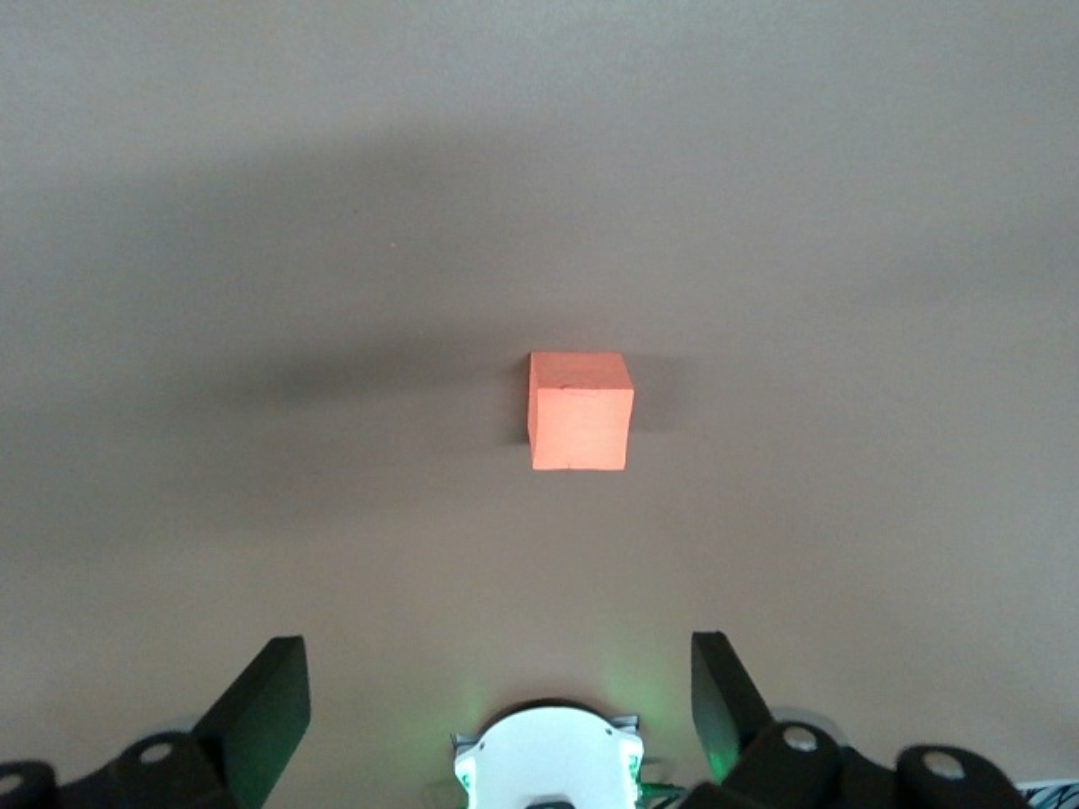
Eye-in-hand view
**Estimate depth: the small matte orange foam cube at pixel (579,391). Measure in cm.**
40.2 centimeters

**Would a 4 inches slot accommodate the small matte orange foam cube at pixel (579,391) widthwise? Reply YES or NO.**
YES

